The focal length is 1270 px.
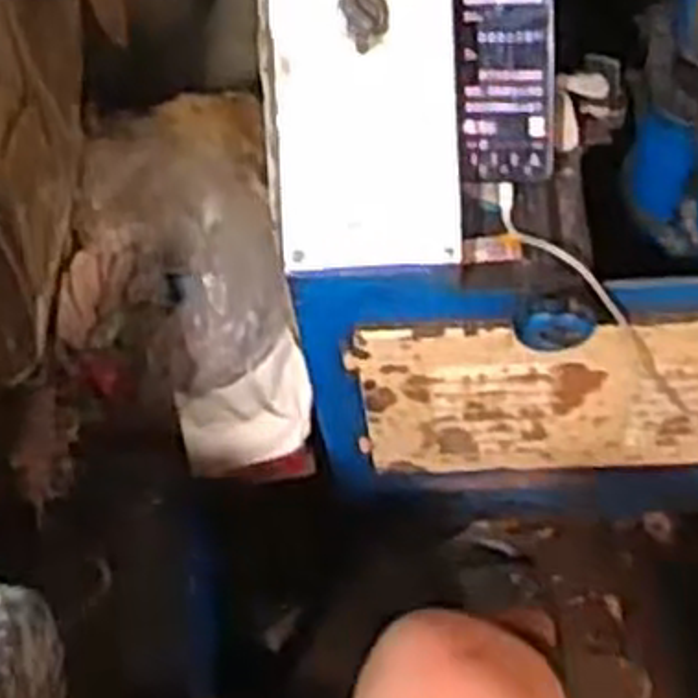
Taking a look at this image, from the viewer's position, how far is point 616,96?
3.220ft

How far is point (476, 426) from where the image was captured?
3.712 feet

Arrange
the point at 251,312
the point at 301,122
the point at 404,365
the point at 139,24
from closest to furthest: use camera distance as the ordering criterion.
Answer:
the point at 301,122 < the point at 404,365 < the point at 251,312 < the point at 139,24

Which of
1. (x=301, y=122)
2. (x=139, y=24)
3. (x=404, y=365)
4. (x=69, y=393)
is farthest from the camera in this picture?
(x=139, y=24)

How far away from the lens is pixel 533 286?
3.057ft

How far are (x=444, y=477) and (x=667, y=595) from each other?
14.13 inches

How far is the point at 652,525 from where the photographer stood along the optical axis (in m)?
1.455

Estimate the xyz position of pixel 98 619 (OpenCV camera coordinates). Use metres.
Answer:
(-0.209, 0.226, 1.098)

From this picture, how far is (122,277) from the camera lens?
1.318 metres

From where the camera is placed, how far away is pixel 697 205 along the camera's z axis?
1.007m

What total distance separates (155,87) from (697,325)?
28.74 inches

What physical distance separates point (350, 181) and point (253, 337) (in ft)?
0.942

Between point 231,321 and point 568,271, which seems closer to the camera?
point 568,271

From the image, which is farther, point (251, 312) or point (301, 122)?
point (251, 312)

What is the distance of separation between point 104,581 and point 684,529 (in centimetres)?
66.7

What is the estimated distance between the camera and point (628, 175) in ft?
3.533

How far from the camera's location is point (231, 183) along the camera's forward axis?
1.261m

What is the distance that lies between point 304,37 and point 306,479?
55.6 centimetres

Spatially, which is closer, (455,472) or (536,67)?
(536,67)

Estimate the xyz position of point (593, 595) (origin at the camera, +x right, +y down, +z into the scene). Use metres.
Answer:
(0.279, 0.280, 1.454)

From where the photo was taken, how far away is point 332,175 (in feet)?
2.925

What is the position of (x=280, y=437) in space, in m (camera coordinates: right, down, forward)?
(-0.060, 0.077, 1.136)

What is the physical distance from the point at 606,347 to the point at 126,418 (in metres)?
0.500
